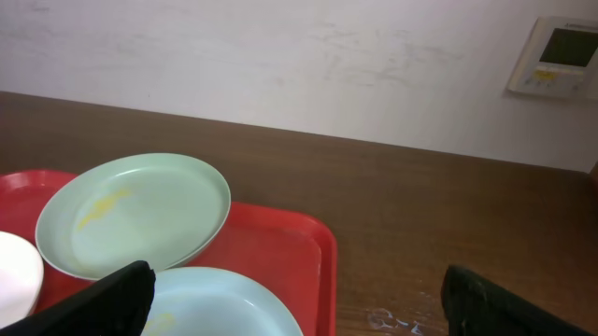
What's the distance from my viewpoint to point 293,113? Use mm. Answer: 614 mm
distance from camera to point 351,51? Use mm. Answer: 549 mm
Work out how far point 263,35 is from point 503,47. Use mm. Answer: 425 mm
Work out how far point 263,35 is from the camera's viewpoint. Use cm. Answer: 54.6 cm
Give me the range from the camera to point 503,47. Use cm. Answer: 52.7 cm
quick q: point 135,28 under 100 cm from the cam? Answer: Yep
